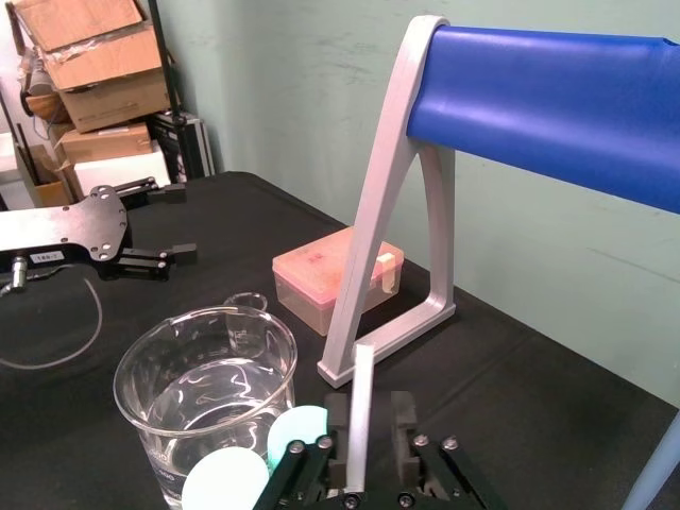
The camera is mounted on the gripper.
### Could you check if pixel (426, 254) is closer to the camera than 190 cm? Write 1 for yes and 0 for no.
1

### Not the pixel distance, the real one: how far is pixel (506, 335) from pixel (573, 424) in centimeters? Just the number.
10.4

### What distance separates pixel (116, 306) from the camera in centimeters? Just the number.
45.1

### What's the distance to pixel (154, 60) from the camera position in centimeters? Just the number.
149.9

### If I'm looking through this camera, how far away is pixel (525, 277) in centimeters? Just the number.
71.8

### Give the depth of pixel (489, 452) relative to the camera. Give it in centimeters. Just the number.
30.6

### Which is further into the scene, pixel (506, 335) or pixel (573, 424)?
pixel (506, 335)

